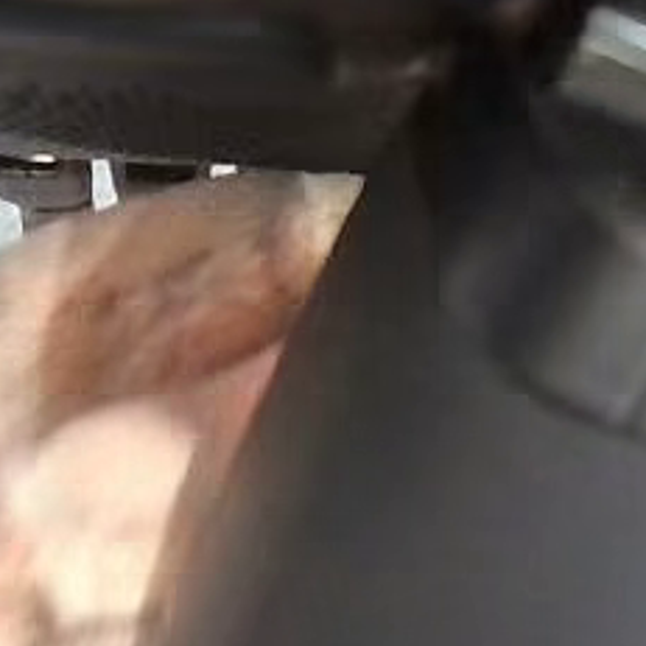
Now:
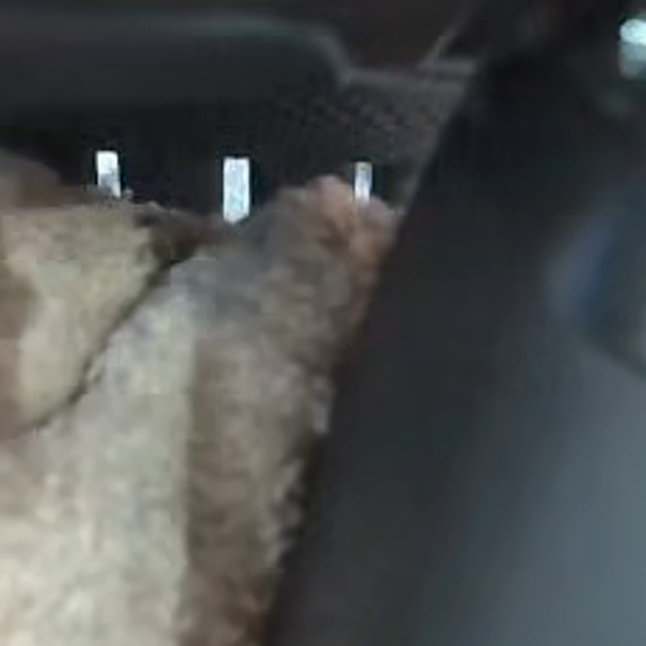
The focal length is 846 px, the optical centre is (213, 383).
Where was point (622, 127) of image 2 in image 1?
on the gripper
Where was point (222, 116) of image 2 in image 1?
on the gripper
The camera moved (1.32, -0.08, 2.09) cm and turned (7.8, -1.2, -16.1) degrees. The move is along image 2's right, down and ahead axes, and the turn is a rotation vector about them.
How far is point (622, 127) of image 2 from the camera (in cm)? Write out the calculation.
Same point in image 1: it moves with the camera, so can't triangulate
Depth by eye: about 4.9 cm
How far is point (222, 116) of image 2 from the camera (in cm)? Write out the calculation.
Same point in image 1: it moves with the camera, so can't triangulate
Depth by eye: about 7.2 cm
